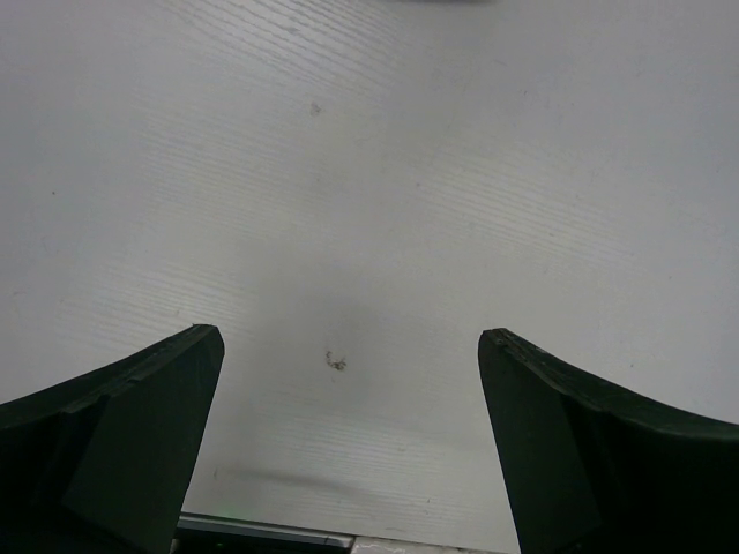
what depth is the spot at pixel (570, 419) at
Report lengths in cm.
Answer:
8.6
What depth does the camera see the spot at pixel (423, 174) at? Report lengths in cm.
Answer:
27.7
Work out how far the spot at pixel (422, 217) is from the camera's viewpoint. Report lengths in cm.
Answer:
28.5
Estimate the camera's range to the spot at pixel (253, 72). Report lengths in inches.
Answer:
9.6
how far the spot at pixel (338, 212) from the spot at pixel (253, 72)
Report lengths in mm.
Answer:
90
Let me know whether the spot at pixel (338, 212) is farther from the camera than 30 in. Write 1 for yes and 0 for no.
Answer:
0
